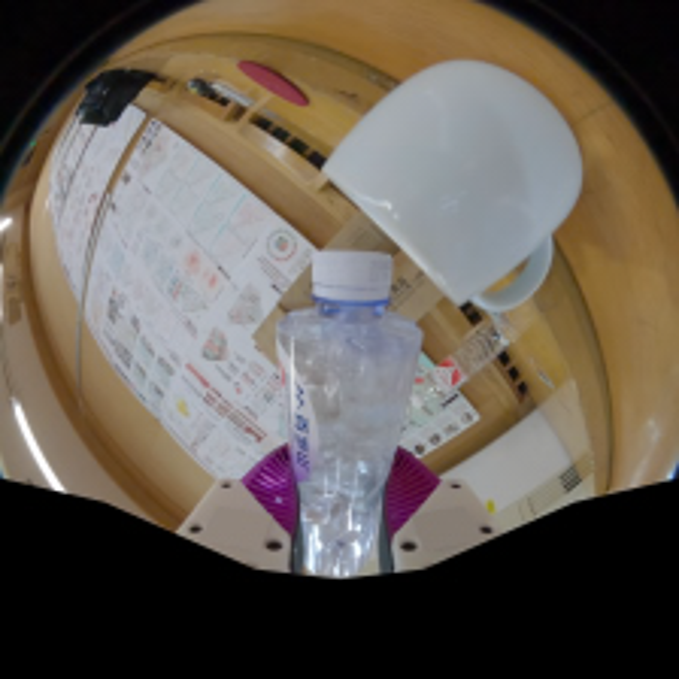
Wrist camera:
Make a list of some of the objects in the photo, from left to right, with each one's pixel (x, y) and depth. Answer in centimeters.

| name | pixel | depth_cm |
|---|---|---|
| white paper sheet | [186, 265] | 73.4 |
| white paper sheet | [422, 434] | 80.3 |

